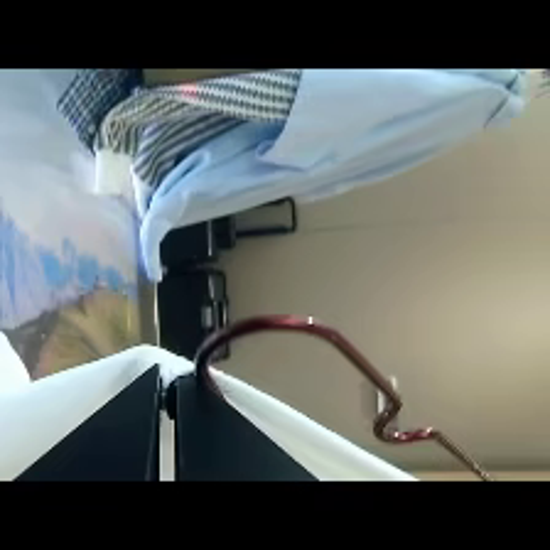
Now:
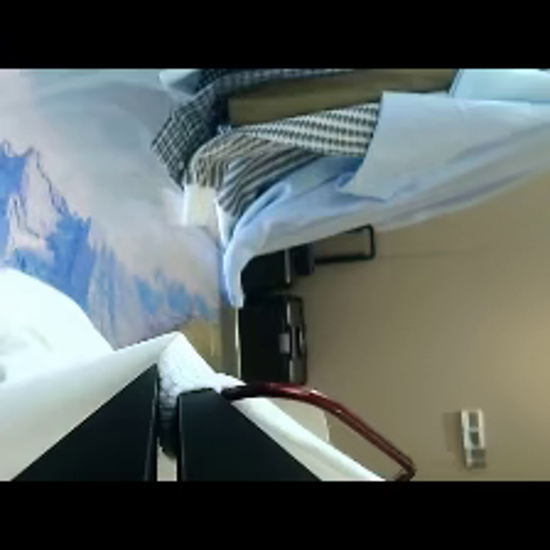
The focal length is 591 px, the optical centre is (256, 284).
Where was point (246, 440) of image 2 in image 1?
on the gripper
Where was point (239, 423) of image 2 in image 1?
on the gripper
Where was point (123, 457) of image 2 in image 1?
on the gripper
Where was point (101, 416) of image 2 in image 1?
on the gripper
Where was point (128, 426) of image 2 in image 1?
on the gripper
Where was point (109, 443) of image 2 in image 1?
on the gripper
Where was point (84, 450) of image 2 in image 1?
on the gripper
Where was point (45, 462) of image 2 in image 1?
on the gripper
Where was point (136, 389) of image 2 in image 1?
on the gripper
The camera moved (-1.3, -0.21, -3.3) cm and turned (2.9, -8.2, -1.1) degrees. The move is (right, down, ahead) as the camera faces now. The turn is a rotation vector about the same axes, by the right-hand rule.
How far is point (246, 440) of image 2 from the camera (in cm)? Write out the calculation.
Same point in image 1: it moves with the camera, so can't triangulate
Depth: about 11.3 cm
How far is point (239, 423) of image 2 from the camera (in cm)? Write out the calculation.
Same point in image 1: it moves with the camera, so can't triangulate
Depth: about 12.0 cm
